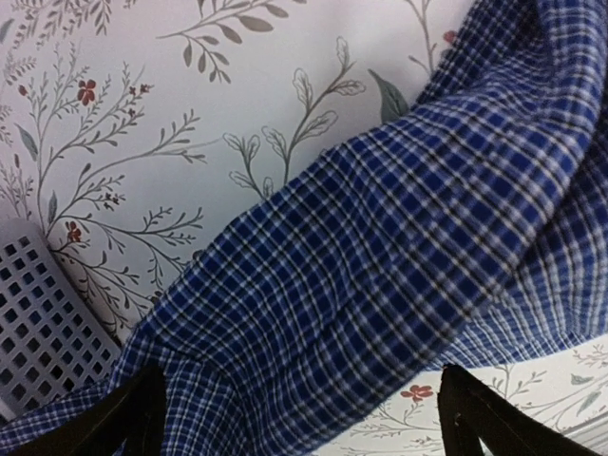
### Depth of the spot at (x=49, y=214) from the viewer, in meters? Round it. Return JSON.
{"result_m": 0.17}

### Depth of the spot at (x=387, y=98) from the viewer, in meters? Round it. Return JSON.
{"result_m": 0.11}

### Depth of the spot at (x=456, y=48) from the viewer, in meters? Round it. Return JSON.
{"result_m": 0.09}

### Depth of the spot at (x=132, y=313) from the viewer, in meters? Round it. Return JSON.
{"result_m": 0.19}

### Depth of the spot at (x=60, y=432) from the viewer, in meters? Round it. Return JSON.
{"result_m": 0.05}

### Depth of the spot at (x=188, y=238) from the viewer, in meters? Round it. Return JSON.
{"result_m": 0.15}

